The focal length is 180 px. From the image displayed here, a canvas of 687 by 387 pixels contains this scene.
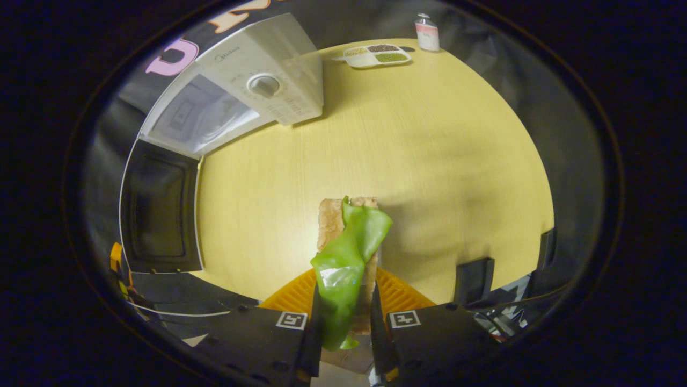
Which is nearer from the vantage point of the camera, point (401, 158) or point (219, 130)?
point (401, 158)

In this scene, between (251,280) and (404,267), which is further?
(251,280)

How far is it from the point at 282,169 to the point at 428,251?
0.28 meters

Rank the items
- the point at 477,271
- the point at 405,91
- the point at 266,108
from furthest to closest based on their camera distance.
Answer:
the point at 405,91, the point at 266,108, the point at 477,271

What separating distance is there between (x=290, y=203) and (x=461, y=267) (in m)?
0.28

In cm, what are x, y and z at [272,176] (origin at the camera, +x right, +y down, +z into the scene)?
(-12.8, -4.6, 29.5)

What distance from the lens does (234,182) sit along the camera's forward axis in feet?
1.06

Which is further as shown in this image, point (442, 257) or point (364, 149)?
point (364, 149)

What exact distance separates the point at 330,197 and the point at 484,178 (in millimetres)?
247

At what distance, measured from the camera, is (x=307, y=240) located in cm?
25.5

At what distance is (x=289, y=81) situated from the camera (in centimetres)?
17.8

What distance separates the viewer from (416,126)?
0.24 meters

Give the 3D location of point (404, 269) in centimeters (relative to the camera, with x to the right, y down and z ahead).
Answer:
(8.6, 11.1, 20.8)

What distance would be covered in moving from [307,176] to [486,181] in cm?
29.0

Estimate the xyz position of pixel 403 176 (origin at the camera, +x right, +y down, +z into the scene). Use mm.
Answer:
(87, -36, 233)

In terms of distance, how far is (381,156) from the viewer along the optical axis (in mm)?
247

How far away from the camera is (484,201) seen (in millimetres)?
190

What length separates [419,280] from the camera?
19.9 centimetres

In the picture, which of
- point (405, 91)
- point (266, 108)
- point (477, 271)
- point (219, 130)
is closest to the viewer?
point (477, 271)

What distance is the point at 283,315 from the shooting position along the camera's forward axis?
6.1cm

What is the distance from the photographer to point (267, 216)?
0.930 feet

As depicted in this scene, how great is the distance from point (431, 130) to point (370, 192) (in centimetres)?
15.6

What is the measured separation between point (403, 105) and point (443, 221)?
0.23 meters
